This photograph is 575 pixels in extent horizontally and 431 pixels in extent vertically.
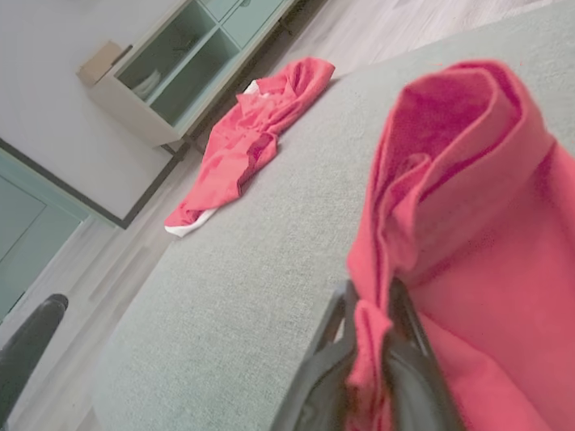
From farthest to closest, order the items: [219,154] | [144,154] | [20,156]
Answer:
[144,154], [20,156], [219,154]

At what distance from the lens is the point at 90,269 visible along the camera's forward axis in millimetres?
2160

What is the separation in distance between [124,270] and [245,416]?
170.0 centimetres

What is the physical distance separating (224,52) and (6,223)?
1744 mm

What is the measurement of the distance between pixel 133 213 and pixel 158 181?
20.7cm

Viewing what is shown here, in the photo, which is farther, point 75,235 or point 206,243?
point 75,235

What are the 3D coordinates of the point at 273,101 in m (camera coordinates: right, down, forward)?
(-0.015, -0.141, 0.526)

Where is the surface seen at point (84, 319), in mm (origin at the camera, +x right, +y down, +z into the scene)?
(-822, 433, 1765)

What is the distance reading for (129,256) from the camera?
186.4 cm

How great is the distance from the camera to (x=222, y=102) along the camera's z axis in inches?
93.83

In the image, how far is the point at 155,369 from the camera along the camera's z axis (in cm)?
36.7

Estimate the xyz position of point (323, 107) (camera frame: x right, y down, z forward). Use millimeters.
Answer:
(42, -119, 459)

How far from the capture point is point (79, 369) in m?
1.48

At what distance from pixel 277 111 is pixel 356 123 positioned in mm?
155

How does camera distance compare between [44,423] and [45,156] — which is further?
[45,156]

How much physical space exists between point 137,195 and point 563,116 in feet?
7.21

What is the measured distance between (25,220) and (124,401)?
9.281 feet

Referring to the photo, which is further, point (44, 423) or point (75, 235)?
point (75, 235)

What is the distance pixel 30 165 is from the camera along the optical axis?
1965 millimetres

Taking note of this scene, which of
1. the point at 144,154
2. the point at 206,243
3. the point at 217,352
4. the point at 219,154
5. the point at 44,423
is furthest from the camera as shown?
the point at 144,154

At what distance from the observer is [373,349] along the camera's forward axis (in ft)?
0.25

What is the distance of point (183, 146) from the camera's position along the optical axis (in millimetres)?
2307

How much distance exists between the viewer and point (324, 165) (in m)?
0.35
